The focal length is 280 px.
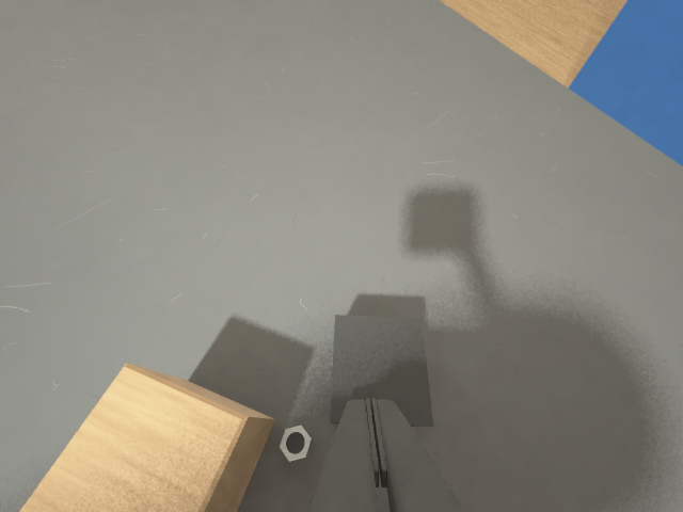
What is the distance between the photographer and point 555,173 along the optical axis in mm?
233

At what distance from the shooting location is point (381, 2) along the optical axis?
40.8 cm

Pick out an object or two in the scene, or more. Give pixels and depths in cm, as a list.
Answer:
- block (381,365): 12.1 cm
- nut (285,443): 13.1 cm
- cube (156,450): 9.2 cm

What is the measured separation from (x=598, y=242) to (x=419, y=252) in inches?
4.94

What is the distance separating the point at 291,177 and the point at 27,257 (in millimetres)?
184

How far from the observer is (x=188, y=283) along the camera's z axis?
180 millimetres

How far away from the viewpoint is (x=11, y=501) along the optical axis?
0.125 meters

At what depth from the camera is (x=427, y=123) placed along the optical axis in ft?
0.871

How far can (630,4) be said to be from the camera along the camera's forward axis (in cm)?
91.1

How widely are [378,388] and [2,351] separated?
0.677ft

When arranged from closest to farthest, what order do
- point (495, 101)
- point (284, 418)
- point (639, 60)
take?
point (284, 418), point (495, 101), point (639, 60)

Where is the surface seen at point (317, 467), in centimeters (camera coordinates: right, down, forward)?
(-1.1, 9.8, 13.2)

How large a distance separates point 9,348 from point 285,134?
23.0 centimetres

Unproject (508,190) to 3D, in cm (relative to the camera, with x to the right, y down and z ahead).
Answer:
(13.1, -5.1, 22.3)

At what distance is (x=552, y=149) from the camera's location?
24.8cm

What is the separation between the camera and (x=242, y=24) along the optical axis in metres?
0.369

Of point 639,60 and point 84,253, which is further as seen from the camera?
point 639,60

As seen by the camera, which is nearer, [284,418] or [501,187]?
[284,418]
